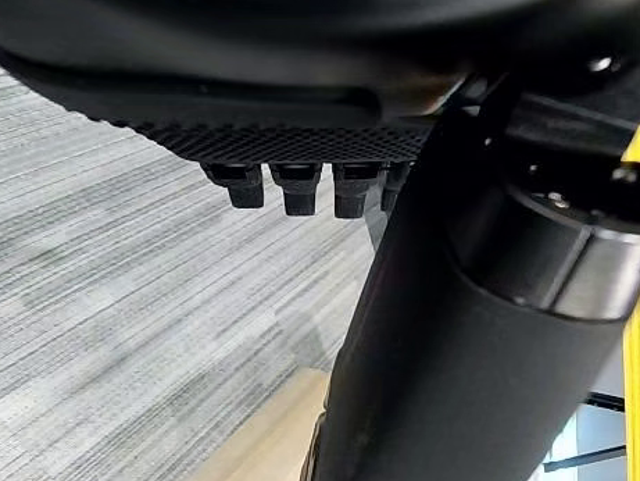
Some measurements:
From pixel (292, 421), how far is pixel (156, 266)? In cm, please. 39.0 centimetres
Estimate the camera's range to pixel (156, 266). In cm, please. 75.6 centimetres
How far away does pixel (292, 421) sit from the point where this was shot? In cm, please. 81.7 centimetres
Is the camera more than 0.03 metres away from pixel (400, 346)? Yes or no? Yes
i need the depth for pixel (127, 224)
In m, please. 0.716 metres
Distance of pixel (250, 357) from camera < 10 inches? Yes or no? No
